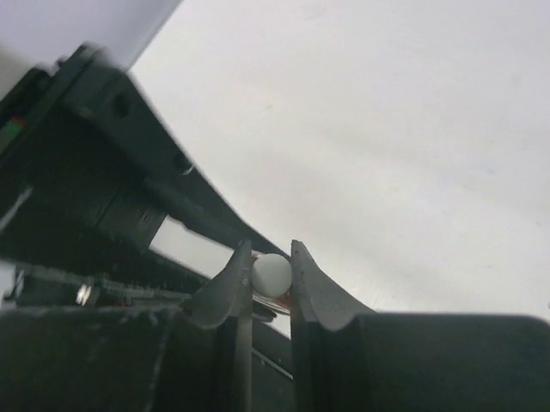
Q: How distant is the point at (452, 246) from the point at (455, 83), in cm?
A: 23.4 centimeters or so.
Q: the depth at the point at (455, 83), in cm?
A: Roughly 46.3 centimeters.
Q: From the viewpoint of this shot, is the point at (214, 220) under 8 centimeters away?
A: No.
